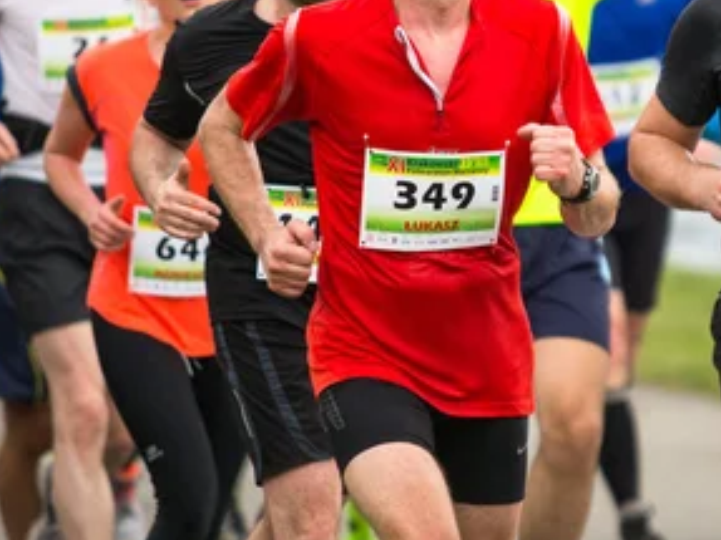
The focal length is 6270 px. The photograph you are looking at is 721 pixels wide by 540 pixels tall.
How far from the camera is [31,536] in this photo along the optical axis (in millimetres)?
23893

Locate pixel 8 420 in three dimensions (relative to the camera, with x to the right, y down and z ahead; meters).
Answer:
(-1.23, 0.53, 21.97)

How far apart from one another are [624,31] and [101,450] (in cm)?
348

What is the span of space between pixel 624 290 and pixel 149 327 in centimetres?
620

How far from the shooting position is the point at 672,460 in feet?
92.7

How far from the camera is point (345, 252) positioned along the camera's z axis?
14464 mm

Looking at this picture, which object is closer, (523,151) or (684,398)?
(523,151)

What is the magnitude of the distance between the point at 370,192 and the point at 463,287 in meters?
0.33

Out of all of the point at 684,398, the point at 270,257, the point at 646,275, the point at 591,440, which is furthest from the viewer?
the point at 684,398

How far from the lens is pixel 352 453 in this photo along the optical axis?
14092 mm

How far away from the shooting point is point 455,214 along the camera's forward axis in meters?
14.3

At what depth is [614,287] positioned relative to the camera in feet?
74.2

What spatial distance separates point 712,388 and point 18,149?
42.1 ft

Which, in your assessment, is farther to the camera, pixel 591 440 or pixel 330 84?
pixel 591 440

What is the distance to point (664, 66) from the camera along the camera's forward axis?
14.9 m

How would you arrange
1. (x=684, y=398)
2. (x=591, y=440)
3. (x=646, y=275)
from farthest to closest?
(x=684, y=398)
(x=646, y=275)
(x=591, y=440)

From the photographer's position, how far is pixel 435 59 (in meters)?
14.4

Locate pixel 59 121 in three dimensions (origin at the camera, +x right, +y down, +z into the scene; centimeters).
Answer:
(-92, -45, 1915)

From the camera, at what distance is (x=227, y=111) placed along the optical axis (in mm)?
14910

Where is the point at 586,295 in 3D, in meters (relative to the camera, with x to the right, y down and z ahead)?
(0.67, 0.07, 18.59)

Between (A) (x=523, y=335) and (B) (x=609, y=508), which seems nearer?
(A) (x=523, y=335)

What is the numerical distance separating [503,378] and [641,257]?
30.0 ft

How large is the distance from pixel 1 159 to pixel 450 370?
578cm
